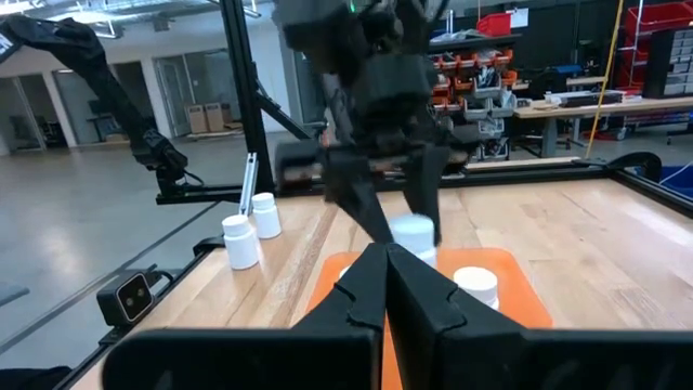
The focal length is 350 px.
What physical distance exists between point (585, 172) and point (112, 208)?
4.01 meters

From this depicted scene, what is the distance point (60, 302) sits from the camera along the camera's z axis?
1.96m

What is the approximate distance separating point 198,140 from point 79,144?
161.4 centimetres

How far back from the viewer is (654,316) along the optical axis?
1.093 feet

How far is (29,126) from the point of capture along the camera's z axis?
4.57 metres

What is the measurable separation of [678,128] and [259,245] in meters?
4.70

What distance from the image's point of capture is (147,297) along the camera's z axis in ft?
1.39

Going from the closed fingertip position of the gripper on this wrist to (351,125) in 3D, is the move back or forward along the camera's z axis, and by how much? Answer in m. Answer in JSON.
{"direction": "forward", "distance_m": 0.186}

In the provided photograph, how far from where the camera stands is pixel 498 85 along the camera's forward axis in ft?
7.26

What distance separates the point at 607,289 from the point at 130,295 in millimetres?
533

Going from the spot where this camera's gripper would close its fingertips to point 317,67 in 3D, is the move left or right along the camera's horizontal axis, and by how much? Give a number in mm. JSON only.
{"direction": "left", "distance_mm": 35}

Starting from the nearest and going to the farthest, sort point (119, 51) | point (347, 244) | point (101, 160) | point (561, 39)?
point (347, 244), point (561, 39), point (119, 51), point (101, 160)

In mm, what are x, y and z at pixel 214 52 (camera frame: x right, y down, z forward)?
(-1732, -1885, 4564)

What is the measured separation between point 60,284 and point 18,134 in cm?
375.6

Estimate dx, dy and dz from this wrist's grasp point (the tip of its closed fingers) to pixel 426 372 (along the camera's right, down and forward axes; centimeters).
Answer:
(0.4, 1.4, -4.4)

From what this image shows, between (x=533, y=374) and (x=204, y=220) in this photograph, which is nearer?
(x=533, y=374)

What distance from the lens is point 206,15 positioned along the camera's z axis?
4464 millimetres

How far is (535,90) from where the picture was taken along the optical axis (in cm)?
332.7

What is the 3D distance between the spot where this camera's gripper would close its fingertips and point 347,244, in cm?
44.0

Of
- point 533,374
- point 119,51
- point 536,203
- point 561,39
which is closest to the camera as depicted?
point 533,374

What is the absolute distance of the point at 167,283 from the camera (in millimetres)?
473

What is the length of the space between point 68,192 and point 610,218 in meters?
5.27

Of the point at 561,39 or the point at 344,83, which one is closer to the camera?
the point at 344,83

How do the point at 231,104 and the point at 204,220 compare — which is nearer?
the point at 204,220

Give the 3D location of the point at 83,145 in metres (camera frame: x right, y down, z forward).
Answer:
(-3.596, -0.693, 4.735)

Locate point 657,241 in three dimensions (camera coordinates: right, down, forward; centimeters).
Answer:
(40.8, 5.9, 45.4)

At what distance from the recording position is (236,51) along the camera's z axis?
69.5 cm
